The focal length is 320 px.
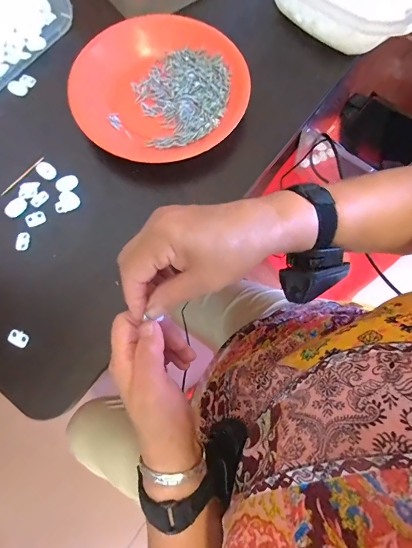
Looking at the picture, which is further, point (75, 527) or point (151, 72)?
point (75, 527)

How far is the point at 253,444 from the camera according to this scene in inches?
10.89

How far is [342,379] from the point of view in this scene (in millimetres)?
223

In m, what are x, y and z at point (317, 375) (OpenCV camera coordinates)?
(0.084, 0.077, 0.241)

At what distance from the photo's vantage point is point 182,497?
242 mm

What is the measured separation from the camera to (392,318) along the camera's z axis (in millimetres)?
249

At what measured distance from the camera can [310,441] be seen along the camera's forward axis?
21.6cm

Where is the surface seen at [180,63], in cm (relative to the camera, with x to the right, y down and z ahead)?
(-3.0, -25.1, 38.2)

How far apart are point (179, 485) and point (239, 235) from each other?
19.4 centimetres

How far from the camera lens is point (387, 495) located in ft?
0.564

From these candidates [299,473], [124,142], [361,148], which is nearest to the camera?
[299,473]

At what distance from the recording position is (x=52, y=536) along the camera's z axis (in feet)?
3.468

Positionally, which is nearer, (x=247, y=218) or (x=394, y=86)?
(x=247, y=218)

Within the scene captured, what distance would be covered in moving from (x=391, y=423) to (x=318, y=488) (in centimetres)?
6.0

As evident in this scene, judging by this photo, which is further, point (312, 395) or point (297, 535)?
point (312, 395)

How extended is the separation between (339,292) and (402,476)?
70.4 centimetres

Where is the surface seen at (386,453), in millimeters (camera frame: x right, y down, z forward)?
(102, 102, 182)

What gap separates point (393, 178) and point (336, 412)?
0.682 ft

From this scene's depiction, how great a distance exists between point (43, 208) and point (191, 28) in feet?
0.891

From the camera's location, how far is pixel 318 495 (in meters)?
0.193

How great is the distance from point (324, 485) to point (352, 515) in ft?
0.066

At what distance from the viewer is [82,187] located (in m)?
0.349

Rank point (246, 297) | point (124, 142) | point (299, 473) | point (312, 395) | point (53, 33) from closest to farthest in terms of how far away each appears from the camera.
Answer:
1. point (299, 473)
2. point (312, 395)
3. point (124, 142)
4. point (53, 33)
5. point (246, 297)
